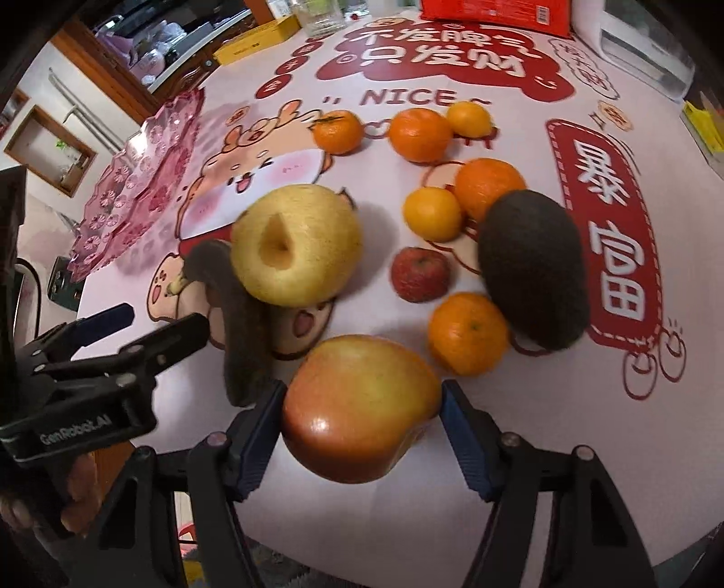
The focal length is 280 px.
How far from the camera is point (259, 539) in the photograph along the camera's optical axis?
13.9 cm

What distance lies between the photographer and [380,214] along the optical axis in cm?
17.5

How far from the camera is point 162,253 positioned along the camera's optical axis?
229mm

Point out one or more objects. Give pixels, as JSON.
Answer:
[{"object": "drinking glass", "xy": [316, 18]}, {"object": "round table", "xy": [588, 429]}]

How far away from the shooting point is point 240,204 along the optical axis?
0.212 metres

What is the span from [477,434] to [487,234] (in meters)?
0.083

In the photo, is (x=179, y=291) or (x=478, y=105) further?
(x=179, y=291)

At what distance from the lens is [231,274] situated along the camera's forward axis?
6.14 inches

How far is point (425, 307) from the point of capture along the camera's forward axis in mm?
154

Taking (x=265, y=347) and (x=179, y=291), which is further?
(x=179, y=291)

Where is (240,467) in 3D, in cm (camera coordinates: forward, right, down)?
(6.5, -3.5, 4.5)

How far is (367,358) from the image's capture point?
95 mm

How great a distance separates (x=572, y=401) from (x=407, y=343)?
0.349 ft

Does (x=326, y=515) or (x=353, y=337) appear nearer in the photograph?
(x=353, y=337)

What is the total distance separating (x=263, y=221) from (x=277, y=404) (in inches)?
3.39

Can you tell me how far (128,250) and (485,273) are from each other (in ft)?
1.283

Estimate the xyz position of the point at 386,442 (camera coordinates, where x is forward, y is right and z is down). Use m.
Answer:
(0.086, 0.008, 0.044)

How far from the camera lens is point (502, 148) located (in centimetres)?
16.8
